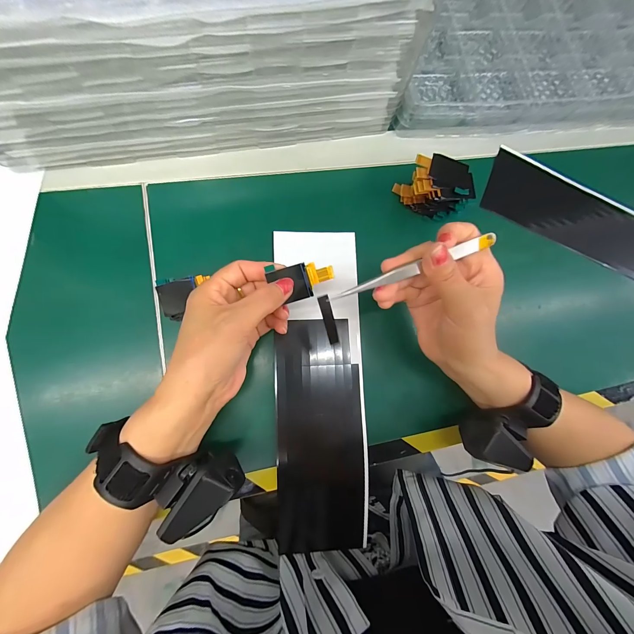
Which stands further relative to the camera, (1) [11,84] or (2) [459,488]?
(2) [459,488]

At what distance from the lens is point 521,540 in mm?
210

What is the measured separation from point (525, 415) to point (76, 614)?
0.349 meters

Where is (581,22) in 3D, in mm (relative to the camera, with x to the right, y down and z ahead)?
(336, -374, 362)

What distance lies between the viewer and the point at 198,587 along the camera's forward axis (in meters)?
0.221

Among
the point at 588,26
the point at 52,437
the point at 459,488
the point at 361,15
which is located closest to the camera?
the point at 361,15

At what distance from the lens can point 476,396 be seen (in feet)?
0.841

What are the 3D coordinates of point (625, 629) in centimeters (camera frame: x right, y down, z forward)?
(16.0, 16.2, 14.8)

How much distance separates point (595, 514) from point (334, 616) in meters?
0.216

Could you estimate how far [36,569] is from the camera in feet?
0.587

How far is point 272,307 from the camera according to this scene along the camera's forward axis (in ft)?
0.670

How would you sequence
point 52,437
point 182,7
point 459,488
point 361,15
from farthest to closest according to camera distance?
point 459,488 → point 52,437 → point 361,15 → point 182,7

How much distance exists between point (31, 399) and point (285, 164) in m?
0.318

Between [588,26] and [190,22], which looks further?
[588,26]

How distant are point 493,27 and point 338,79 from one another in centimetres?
25.0

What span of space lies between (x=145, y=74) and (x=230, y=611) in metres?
0.415

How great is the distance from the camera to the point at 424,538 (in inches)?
10.44

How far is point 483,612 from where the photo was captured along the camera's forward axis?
0.191m

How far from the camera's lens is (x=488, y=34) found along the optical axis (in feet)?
1.115

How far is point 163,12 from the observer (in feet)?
0.593

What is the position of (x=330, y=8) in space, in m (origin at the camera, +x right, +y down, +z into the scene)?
(0.010, -0.218, 0.201)

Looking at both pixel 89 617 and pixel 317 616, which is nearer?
pixel 89 617

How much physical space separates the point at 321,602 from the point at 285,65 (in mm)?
426
